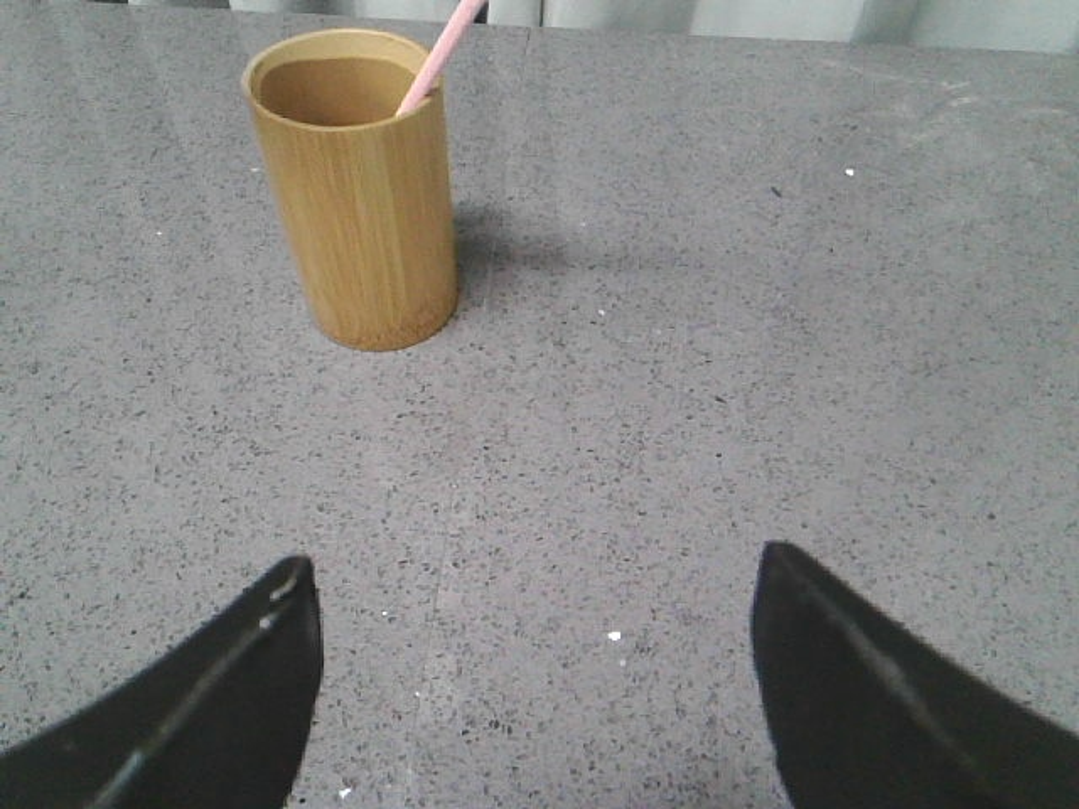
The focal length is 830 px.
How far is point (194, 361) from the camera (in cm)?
41.4
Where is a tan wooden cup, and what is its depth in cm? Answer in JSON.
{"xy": [358, 172], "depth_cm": 33.5}
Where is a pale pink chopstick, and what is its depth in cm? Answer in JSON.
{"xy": [447, 41], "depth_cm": 31.3}
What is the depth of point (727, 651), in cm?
32.4
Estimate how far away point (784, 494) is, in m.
0.371
